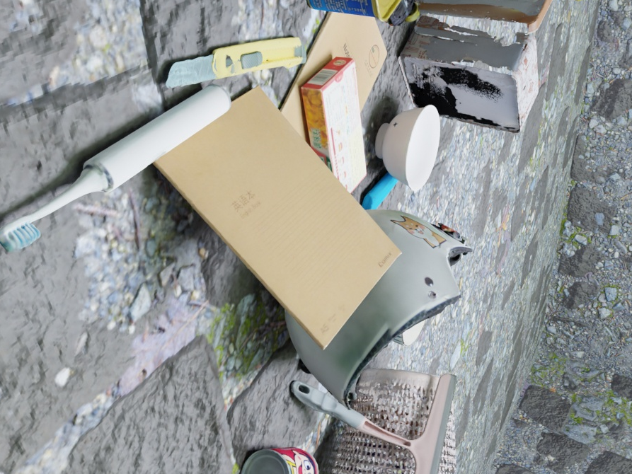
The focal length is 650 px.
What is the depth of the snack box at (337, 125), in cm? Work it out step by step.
Opposite edges: (333, 58), (349, 192)
Physical size ~ 15.5 cm
Apparent size = sqrt((349 - 333)**2 + (192 - 58)**2) = 135 px
Depth = focal length * physical size / apparent size = 650 * 15.5 / 135 = 74.6 cm
